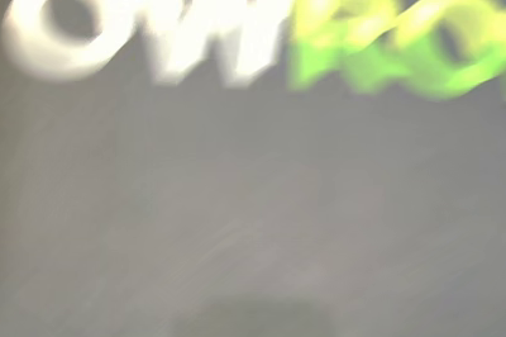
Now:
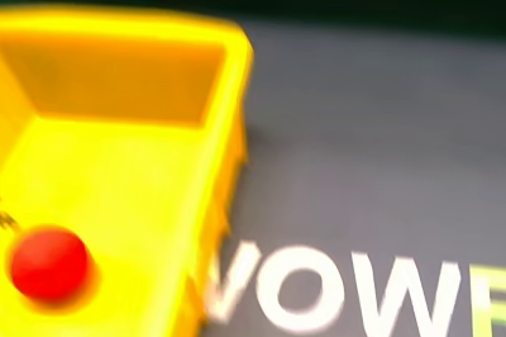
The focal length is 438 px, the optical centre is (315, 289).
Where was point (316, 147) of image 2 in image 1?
out of view
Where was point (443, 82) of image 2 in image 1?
out of view
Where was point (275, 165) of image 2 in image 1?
out of view
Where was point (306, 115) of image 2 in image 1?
out of view
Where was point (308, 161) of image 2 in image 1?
out of view
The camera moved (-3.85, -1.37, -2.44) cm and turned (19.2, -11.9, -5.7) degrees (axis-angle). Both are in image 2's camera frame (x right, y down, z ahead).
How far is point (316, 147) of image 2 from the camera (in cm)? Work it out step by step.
Match in image 1: out of view, so can't triangulate
Depth by eye ≈ 26.6 cm
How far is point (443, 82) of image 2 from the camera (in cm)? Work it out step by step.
Match in image 1: out of view, so can't triangulate
Depth by eye ≈ 29.3 cm
